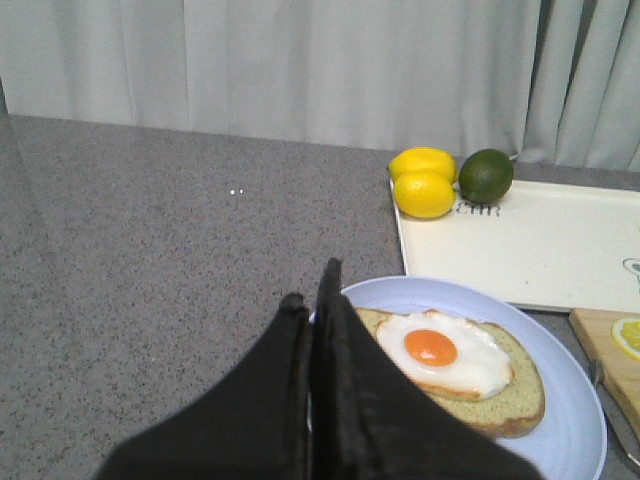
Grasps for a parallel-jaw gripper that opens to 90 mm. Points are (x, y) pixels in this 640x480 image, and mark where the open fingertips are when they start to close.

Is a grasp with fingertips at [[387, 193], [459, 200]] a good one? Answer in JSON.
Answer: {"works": true}

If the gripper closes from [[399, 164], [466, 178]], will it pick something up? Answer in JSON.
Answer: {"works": false, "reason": "slips"}

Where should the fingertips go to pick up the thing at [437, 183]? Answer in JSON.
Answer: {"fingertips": [[387, 191], [459, 199]]}

